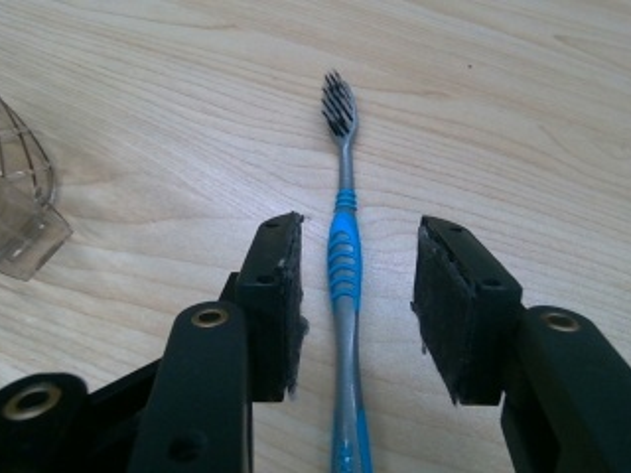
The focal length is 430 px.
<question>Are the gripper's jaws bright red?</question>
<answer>No, the gripper's jaws are black.</answer>
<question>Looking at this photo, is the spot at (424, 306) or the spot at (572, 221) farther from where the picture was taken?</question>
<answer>The spot at (572, 221) lies farther out.</answer>
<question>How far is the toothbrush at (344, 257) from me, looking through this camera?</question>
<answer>I'd say 15.4 centimetres.</answer>
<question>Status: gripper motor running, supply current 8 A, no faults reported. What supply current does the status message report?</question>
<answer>8 A</answer>
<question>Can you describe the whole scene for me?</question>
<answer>A blue and grey toothbrush with dark bristles lies on a pale wood-grain surface, between the open black jaws of a gripper. At the left edge, a curved wire object and a clear, see-through piece are partly in view.</answer>
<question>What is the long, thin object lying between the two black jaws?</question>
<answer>It is a toothbrush.</answer>
